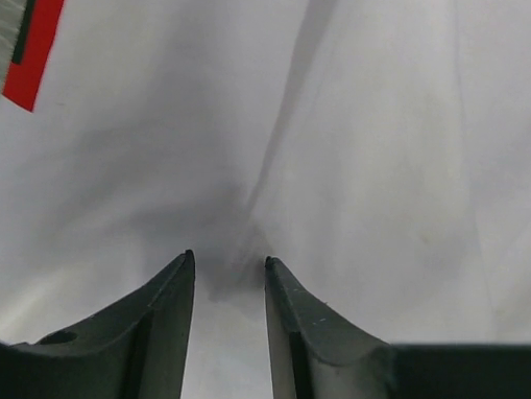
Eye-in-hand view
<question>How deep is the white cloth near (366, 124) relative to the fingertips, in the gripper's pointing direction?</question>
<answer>Something like 1.5 inches.</answer>
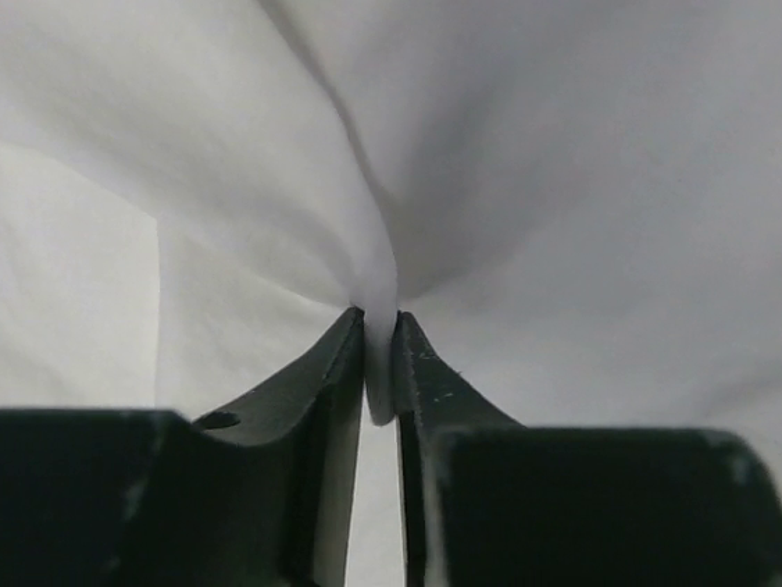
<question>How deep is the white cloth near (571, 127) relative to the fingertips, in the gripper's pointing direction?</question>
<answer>Something like 1.1 inches.</answer>
